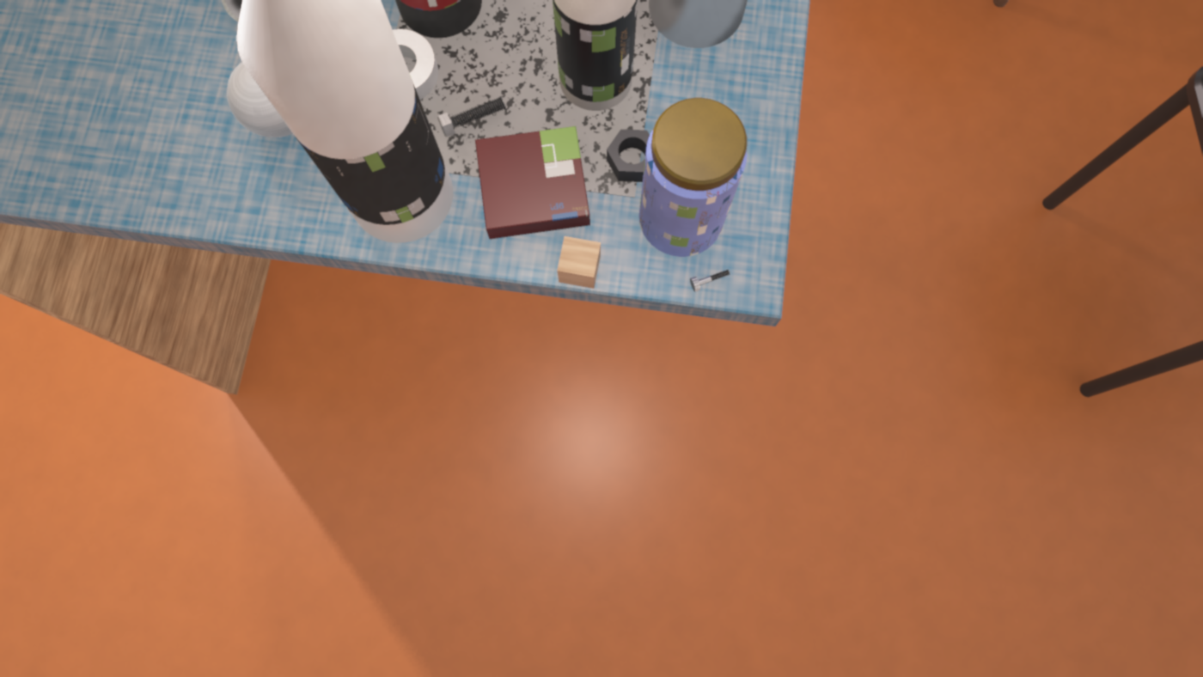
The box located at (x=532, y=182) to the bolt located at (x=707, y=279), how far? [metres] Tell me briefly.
About 0.165 m, straight-line.
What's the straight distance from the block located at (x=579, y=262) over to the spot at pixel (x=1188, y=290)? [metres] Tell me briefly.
Around 1.517 m, point to point.
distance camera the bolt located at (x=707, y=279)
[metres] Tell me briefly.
It's about 0.697 m away.
